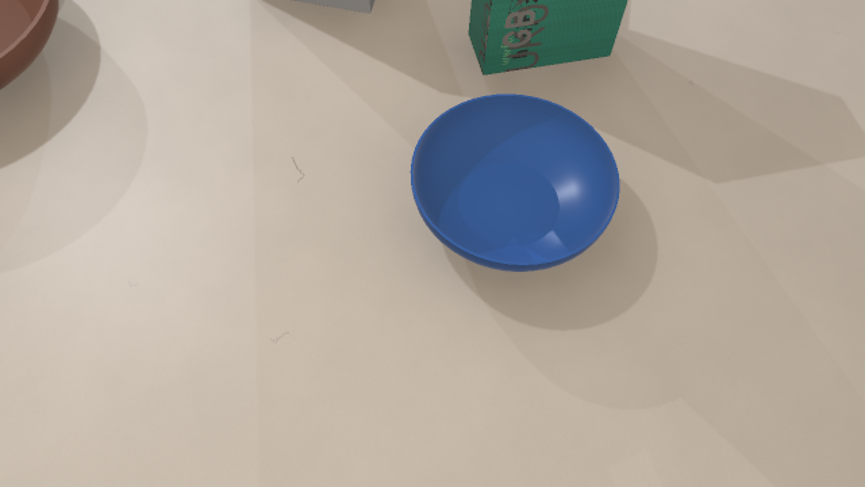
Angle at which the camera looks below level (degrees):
59
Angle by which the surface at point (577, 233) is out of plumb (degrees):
55
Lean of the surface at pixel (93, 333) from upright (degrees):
90
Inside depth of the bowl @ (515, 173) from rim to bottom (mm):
21
